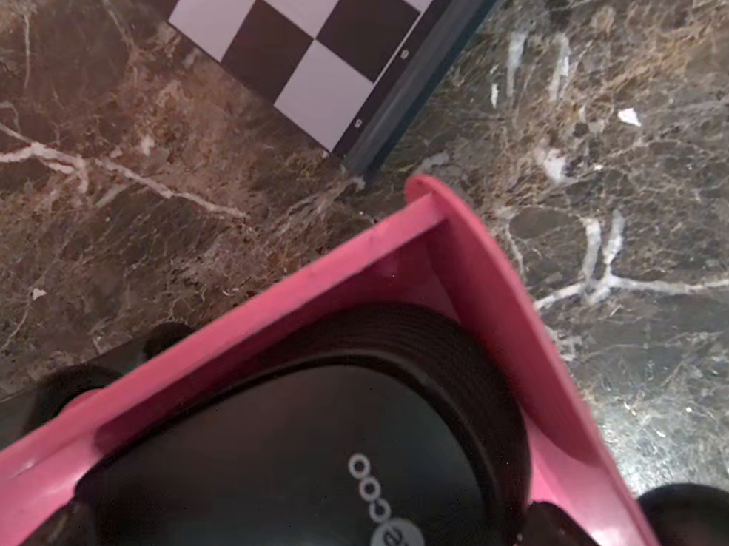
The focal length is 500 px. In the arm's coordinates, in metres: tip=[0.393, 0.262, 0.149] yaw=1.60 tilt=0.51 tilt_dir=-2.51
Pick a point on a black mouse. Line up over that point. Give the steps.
Black mouse: at (305, 518)
Where the gripper would land: (304, 526)
Offset right in the picture ≈ 0.003 m
Offset up in the picture ≈ 0.007 m
Picture right, in the arm's axes = (cos(yaw), sin(yaw)) = (cos(1.60), sin(1.60)) = (-0.029, 1.000)
Picture up, in the arm's axes = (-sin(yaw), cos(yaw)) = (-1.000, -0.029)
Move = offset right × picture right + offset up × picture up = 0.003 × (-0.029, 1.000) + 0.007 × (-1.000, -0.029) = (-0.007, 0.003) m
Target = tip + move = (0.393, 0.262) + (-0.007, 0.003) = (0.386, 0.265) m
Distance to move = √((-0.007)² + 0.003²) = 0.008 m
Already lined up (within 0.02 m)? 0.008 < 0.02, so yes
